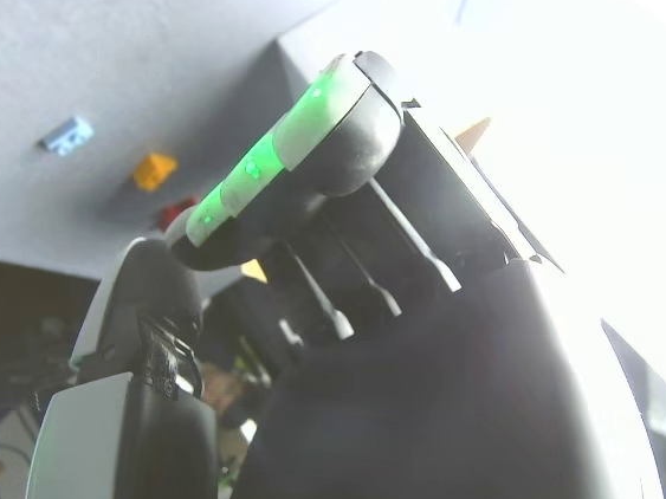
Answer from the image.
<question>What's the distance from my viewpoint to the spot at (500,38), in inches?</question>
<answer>19.1 in</answer>
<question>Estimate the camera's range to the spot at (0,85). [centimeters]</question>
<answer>25.9 cm</answer>
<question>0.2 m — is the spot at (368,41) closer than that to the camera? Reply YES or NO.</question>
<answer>NO</answer>
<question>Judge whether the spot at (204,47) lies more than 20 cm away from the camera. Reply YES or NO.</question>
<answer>YES</answer>
